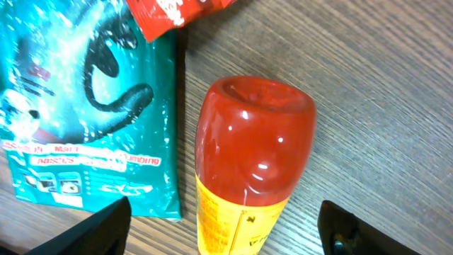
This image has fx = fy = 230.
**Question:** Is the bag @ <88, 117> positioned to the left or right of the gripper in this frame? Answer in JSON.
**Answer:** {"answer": "left"}

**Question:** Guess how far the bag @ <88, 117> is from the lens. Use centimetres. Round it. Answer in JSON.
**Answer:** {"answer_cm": 15}

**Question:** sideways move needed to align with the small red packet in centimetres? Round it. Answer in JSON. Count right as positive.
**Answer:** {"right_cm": -3}

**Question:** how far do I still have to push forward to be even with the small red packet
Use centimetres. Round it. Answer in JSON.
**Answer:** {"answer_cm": 6}

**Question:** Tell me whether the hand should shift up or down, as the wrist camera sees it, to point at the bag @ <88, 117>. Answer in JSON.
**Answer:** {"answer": "up"}

